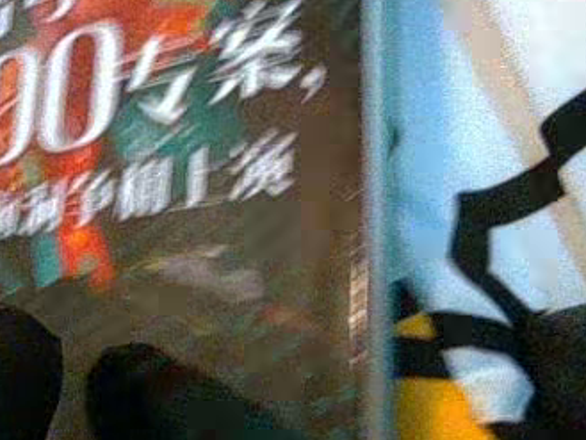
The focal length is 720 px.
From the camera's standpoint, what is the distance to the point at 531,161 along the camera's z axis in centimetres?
10.4

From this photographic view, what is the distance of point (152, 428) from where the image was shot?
0.322 feet

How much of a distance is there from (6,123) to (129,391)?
2.14 inches

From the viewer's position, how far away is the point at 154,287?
0.343 feet

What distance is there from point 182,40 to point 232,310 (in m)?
0.044

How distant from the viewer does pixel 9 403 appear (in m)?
0.079

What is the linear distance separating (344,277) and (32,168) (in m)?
0.059

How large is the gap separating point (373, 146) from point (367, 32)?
16 millimetres

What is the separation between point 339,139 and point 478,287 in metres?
0.028

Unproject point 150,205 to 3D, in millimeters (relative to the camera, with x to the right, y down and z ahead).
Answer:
(-22, -2, 109)

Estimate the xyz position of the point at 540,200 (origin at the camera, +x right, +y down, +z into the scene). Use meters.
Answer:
(0.034, -0.002, 0.104)

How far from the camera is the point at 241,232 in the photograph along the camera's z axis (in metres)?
0.101

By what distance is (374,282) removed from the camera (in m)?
0.092

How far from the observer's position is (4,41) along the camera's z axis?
0.426 feet

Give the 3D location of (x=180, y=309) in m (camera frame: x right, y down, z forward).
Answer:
(-0.016, 0.013, 0.102)

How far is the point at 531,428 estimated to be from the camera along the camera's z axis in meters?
0.093

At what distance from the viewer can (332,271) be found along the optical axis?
0.094 meters
